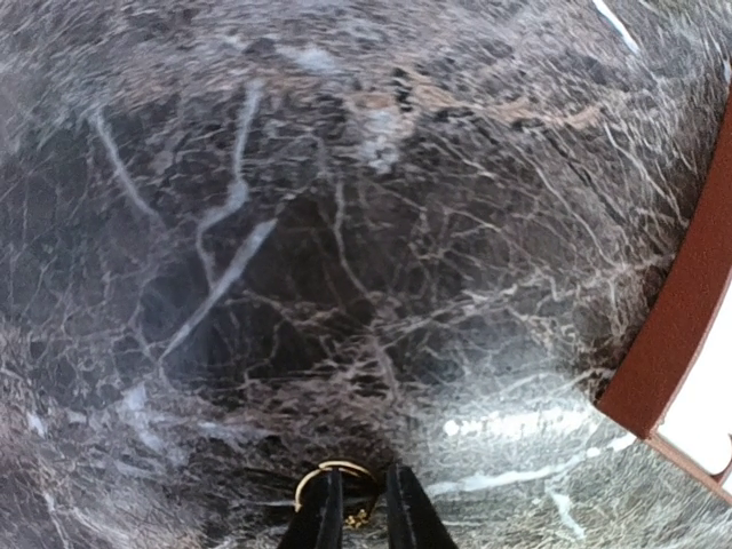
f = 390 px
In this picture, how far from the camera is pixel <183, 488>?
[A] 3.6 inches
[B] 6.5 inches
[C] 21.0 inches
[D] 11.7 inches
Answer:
[A] 3.6 inches
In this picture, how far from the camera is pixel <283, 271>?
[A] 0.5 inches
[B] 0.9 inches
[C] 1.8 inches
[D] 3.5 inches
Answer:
[D] 3.5 inches
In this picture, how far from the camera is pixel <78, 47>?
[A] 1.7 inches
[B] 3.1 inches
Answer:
[B] 3.1 inches
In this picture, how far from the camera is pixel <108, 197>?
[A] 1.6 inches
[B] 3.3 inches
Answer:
[B] 3.3 inches
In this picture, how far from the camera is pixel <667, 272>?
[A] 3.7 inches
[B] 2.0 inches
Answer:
[A] 3.7 inches
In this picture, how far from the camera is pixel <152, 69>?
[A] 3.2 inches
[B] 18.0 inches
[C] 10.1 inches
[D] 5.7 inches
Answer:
[A] 3.2 inches
